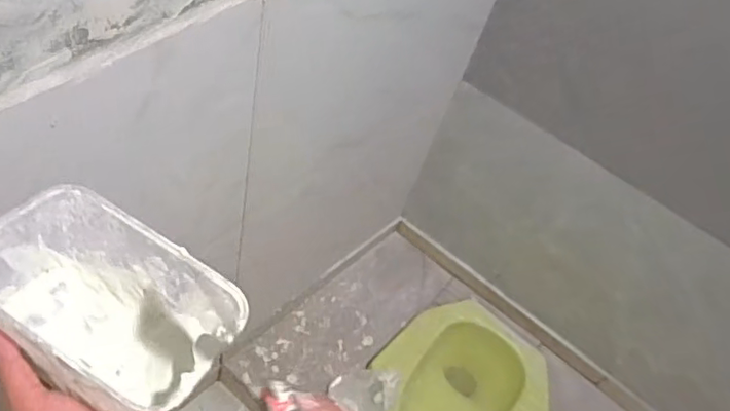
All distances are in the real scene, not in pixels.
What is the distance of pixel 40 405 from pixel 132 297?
0.104 metres

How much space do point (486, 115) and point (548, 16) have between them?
0.255 metres

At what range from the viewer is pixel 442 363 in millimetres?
1547

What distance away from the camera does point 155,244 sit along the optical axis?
1.408 feet

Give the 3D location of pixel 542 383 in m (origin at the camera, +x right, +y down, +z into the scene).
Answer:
(0.385, 0.398, 1.535)

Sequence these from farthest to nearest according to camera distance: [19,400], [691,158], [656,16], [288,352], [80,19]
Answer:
[288,352] > [691,158] > [656,16] > [80,19] > [19,400]

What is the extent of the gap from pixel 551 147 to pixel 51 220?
112.1cm

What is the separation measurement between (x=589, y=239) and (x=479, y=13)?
54.9 centimetres

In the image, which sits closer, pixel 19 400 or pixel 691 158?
pixel 19 400

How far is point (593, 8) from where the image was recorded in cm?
113.4

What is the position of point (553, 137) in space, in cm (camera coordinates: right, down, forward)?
(37.2, -14.4, 134.0)

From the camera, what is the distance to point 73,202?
0.431 meters

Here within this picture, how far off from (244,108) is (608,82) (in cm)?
76.1

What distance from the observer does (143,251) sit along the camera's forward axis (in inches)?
17.01

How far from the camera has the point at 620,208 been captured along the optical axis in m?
1.343

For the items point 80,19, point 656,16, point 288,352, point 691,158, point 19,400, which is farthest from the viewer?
point 288,352

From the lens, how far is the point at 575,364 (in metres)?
1.573

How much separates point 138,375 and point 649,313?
4.073ft

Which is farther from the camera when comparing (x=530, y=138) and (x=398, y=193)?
(x=398, y=193)

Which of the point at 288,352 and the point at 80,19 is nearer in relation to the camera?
the point at 80,19

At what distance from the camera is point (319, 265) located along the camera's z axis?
1.527 meters

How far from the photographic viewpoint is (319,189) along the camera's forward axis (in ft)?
4.679

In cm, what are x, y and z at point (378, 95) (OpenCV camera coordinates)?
(2.3, -23.1, 129.4)
